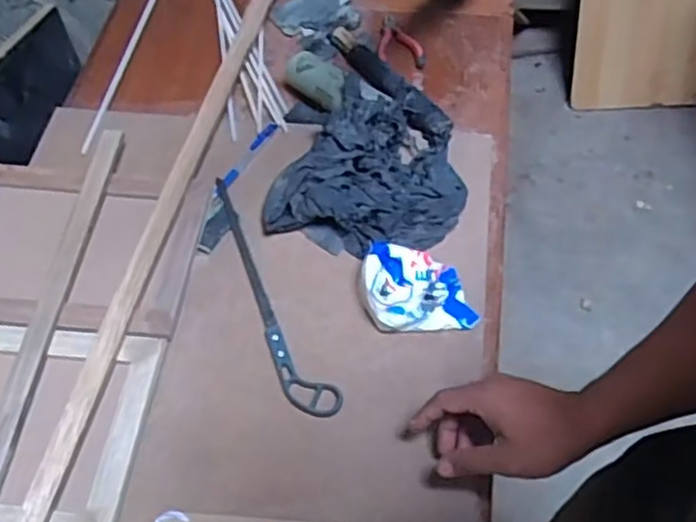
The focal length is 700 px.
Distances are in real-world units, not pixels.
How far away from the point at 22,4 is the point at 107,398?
94.1 centimetres

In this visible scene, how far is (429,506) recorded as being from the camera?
666 millimetres

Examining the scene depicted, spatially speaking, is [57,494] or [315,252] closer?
[57,494]

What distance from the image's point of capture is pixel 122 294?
76.5cm

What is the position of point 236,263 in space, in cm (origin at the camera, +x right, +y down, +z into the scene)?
(-12.9, 0.3, 81.7)

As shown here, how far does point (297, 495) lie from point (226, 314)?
0.708 feet

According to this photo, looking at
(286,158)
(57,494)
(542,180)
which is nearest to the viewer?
(57,494)

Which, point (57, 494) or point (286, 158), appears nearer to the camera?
point (57, 494)

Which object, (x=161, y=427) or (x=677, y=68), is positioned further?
(x=677, y=68)

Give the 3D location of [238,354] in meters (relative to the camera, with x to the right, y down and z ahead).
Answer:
(-0.116, 0.100, 0.760)

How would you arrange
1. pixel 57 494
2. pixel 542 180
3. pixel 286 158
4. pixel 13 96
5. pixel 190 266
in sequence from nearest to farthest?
1. pixel 57 494
2. pixel 190 266
3. pixel 286 158
4. pixel 13 96
5. pixel 542 180

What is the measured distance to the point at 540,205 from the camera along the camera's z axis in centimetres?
170.8

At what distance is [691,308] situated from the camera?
47.0 cm

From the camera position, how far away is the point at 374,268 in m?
0.744

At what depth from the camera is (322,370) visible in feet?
2.424

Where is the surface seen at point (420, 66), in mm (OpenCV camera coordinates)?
(100, -269, 958)

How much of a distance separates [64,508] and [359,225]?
1.335ft

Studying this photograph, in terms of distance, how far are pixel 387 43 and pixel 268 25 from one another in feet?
0.579

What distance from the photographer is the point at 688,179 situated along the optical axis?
179.4 cm

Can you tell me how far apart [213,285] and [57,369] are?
182 millimetres

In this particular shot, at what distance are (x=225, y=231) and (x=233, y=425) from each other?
235mm

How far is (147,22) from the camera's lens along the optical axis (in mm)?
1059

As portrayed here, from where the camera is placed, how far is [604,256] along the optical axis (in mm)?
1623
